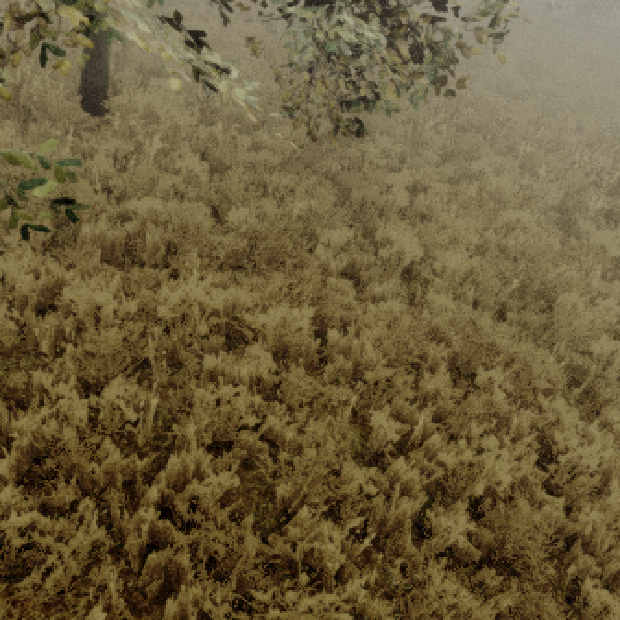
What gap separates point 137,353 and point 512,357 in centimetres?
362

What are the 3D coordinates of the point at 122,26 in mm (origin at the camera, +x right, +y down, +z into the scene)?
(-1289, -1953, 3966)

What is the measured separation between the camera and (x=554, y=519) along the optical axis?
4738 millimetres

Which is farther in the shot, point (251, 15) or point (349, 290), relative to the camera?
point (251, 15)

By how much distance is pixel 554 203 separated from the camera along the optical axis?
10.1 m

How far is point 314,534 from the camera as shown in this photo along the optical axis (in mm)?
3994

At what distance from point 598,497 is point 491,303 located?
260 cm

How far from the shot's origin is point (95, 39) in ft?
26.6

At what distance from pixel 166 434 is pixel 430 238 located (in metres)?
4.36

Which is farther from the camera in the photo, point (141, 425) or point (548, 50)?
point (548, 50)

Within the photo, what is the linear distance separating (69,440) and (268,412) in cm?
165

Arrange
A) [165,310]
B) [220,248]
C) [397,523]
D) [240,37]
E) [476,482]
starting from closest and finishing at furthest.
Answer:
[397,523], [476,482], [165,310], [220,248], [240,37]

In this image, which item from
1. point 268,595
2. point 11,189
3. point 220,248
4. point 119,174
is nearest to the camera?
point 268,595

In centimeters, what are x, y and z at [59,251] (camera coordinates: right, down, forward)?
(-269, -63, 629)

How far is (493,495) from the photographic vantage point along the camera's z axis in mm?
5079

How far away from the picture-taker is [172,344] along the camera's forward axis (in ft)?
17.5

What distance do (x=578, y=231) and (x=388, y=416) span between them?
594 centimetres

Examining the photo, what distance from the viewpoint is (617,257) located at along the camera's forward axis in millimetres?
8838

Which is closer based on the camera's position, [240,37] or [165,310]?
[165,310]

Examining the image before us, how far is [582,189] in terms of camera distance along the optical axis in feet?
35.7

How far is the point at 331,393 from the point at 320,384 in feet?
0.44

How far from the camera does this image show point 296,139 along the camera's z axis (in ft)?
29.8
